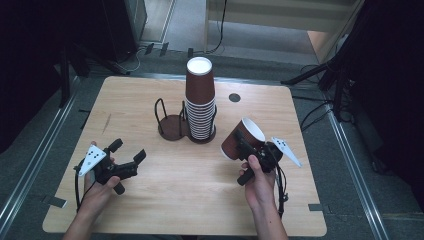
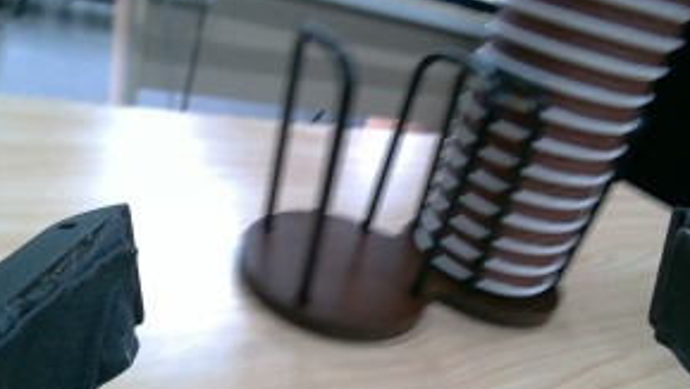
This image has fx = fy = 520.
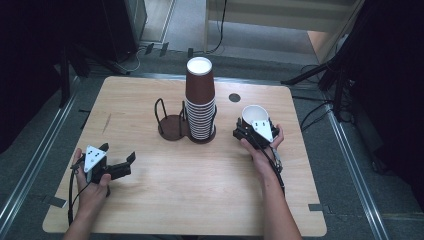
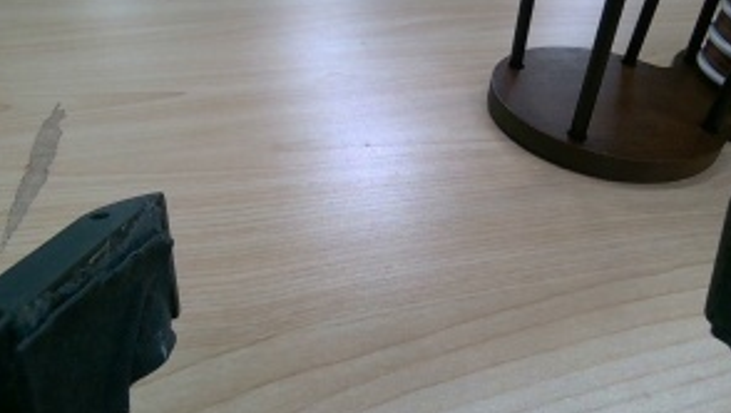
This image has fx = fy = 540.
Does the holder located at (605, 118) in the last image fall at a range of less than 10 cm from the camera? No.
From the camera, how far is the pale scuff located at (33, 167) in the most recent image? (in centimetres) 20.7 cm.
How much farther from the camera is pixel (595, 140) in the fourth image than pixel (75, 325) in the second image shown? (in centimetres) 14.8 cm.
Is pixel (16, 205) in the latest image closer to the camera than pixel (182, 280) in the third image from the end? Yes.
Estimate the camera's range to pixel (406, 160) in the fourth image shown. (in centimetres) 22.2 cm.
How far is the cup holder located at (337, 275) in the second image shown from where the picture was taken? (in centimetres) 27.2 cm.
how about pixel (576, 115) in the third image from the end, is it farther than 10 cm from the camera Yes.
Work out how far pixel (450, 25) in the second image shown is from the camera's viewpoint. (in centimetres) 181.8 cm.
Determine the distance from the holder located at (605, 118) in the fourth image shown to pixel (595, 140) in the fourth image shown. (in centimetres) 2.1 cm.
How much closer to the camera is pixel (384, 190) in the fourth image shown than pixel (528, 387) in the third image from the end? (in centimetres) 4.4 cm.
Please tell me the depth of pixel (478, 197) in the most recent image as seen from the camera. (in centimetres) 20.4 cm.
